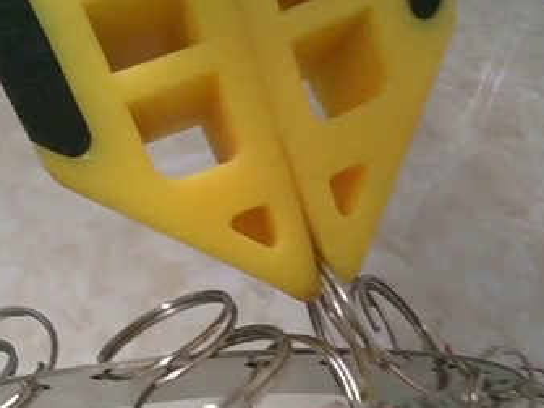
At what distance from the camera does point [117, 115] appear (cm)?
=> About 6.7cm.
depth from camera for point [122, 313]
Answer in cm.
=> Somewhere near 36.3cm.
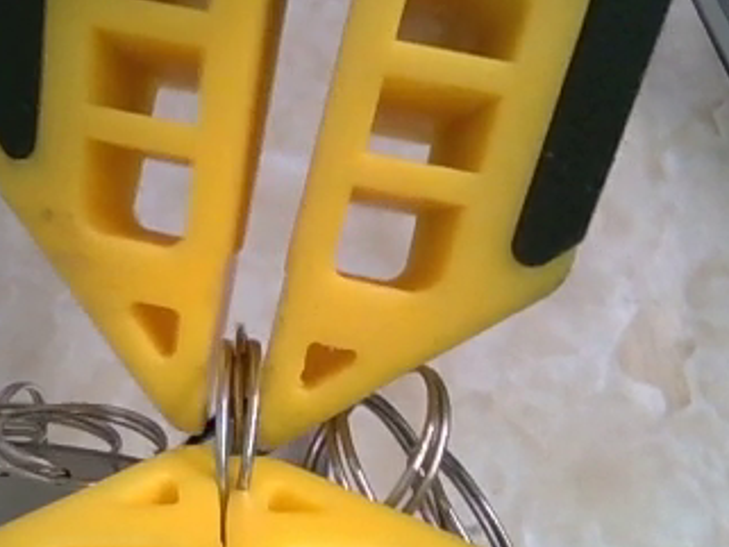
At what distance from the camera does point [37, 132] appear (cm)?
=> About 8.3cm.
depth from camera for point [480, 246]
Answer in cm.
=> Somewhere near 8.8cm.
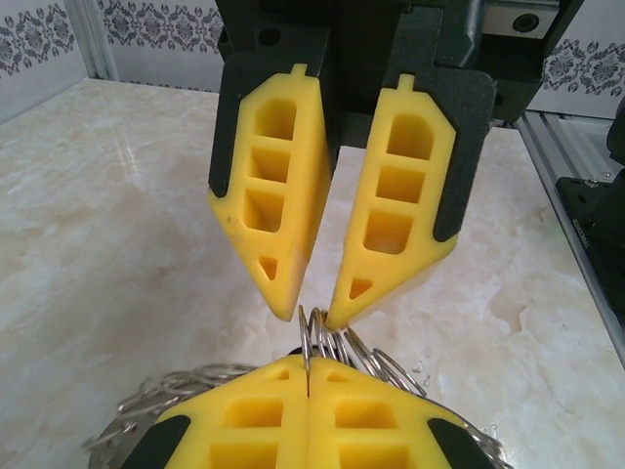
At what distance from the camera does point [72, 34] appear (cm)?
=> About 65.6cm.
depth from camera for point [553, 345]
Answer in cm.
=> Somewhere near 28.2cm.
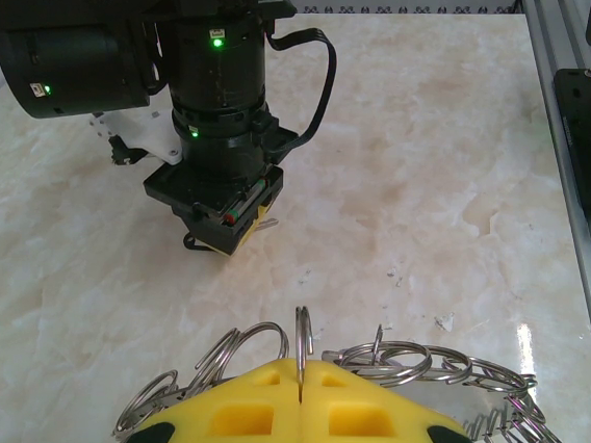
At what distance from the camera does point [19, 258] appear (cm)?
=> About 38.9cm.
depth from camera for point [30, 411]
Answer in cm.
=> Somewhere near 29.8cm.
